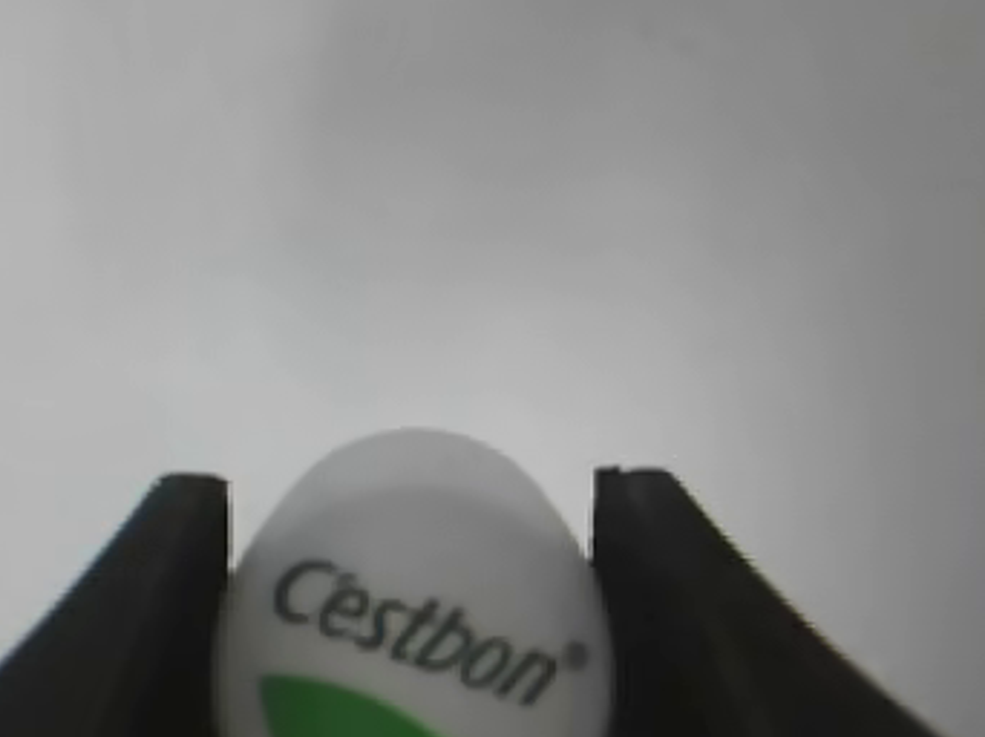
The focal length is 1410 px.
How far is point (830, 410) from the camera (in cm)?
18.5
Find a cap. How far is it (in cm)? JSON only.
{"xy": [416, 692], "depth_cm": 10.6}
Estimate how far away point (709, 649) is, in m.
0.09
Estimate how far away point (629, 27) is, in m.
0.18
